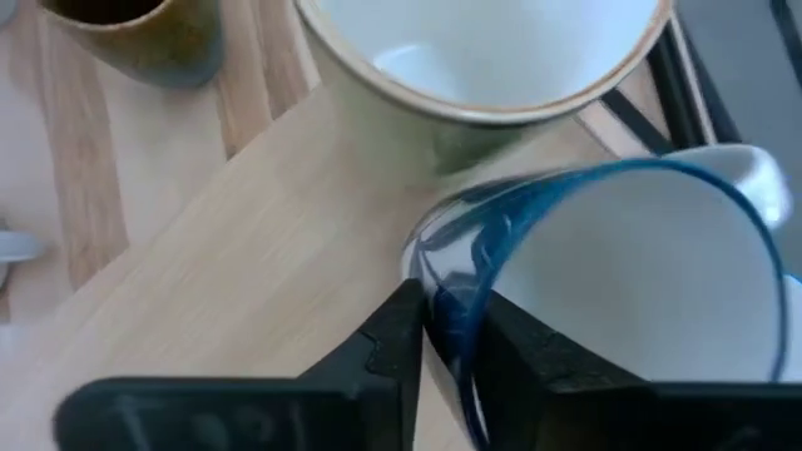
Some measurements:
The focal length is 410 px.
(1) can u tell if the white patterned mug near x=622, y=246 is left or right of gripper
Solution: right
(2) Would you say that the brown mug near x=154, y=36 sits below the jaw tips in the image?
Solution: no
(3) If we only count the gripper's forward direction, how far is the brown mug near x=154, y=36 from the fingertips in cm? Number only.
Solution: 15.5
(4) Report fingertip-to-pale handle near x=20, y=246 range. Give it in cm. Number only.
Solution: 33.1
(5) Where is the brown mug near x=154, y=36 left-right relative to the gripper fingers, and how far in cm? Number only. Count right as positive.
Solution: -15.2
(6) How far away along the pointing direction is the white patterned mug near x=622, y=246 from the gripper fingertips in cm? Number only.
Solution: 0.8
